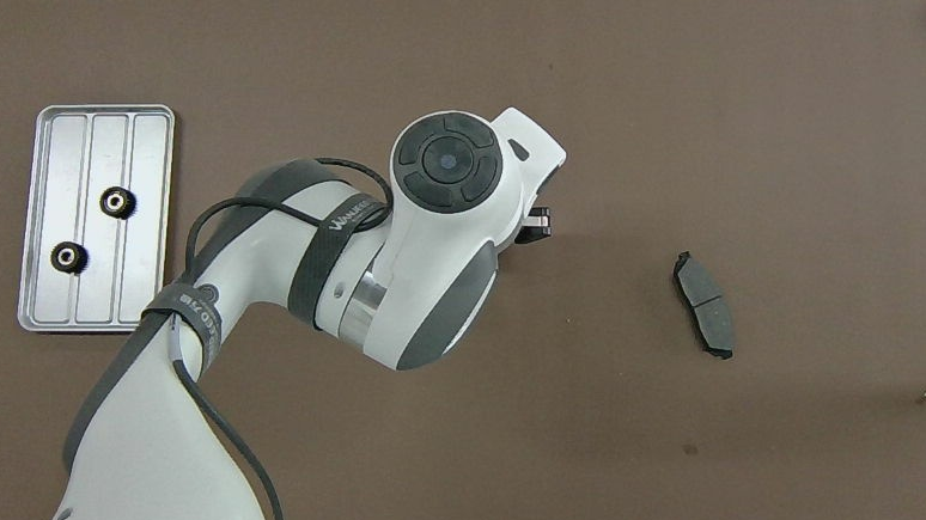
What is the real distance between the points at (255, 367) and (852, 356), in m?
0.625
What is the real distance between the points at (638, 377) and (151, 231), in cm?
53.5
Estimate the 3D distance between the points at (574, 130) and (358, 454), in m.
0.411
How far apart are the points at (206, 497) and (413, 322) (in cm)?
17.3
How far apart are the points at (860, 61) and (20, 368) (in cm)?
95.1
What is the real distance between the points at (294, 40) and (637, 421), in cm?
55.3
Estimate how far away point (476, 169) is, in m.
0.523
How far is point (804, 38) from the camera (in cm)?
90.5
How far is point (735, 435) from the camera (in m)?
0.852
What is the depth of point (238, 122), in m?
0.889
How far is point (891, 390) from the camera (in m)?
0.857
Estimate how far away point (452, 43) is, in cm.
90.3
